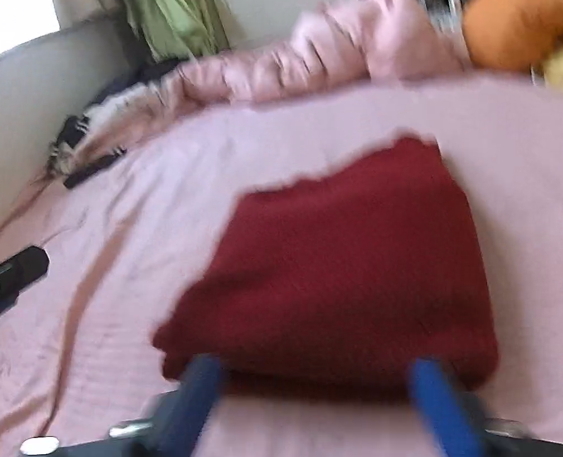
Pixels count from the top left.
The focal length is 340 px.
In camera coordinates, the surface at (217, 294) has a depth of 27.3 cm.
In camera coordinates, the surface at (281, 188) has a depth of 38.7 cm.
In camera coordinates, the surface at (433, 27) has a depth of 68.7 cm.
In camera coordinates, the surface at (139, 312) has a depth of 38.9 cm.
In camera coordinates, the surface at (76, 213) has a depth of 74.5 cm.
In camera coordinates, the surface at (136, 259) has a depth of 48.3 cm.
